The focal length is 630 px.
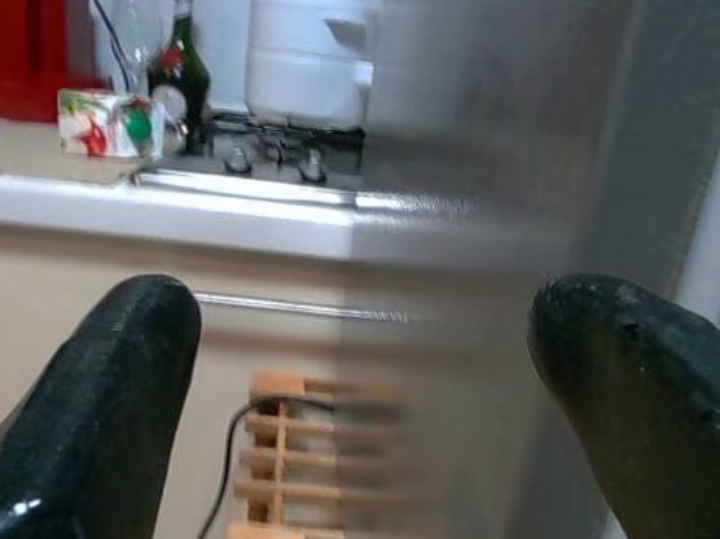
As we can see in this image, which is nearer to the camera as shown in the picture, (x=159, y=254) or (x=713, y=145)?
(x=713, y=145)

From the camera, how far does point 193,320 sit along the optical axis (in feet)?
0.326

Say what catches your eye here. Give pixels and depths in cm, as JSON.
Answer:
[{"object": "counter", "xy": [56, 186], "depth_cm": 54.6}]

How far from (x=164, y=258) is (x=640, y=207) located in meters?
0.508

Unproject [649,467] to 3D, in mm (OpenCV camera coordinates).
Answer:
(34, 23, 77)

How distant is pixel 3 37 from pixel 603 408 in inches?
37.81

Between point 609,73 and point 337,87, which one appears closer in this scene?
point 609,73

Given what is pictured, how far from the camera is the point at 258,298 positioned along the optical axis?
23.35 inches

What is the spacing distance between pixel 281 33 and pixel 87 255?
428 mm

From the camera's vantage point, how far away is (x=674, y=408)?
72 millimetres

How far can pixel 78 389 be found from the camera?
64 millimetres

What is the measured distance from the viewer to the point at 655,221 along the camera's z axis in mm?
125

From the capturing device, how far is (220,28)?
103.0cm

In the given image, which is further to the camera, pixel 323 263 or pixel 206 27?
pixel 206 27

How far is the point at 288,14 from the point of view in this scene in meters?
0.820

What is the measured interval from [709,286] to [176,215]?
49.1cm

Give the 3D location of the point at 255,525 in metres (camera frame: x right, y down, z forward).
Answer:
(-0.070, 0.170, 0.414)

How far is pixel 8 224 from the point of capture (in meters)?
0.553
